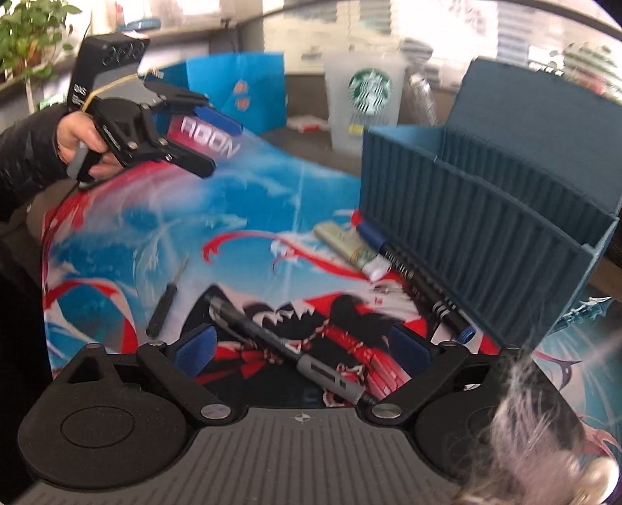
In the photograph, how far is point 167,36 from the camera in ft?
2.36

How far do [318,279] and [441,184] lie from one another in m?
0.12

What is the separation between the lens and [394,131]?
9.95 inches

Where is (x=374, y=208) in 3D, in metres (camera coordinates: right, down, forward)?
(0.072, -0.048, 0.270)

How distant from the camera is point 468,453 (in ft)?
0.13

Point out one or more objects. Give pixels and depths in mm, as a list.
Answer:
- small screwdriver [165,299]: 203 mm
- pen [280,346]: 168 mm

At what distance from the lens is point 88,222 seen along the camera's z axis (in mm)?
327

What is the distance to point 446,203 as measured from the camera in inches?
7.10

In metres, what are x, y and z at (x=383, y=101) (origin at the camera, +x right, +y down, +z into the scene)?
(0.132, -0.248, 0.399)

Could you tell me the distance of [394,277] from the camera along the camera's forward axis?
22.4cm

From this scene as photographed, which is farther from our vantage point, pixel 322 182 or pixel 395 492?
pixel 322 182

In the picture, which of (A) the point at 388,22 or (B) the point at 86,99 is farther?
(A) the point at 388,22

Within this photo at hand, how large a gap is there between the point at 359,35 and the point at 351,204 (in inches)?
43.35

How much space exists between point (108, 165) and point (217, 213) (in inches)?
5.60

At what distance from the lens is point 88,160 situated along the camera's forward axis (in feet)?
0.83

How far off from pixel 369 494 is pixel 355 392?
115 mm

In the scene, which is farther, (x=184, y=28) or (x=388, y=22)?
(x=388, y=22)

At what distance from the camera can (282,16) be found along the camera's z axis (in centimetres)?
66.9
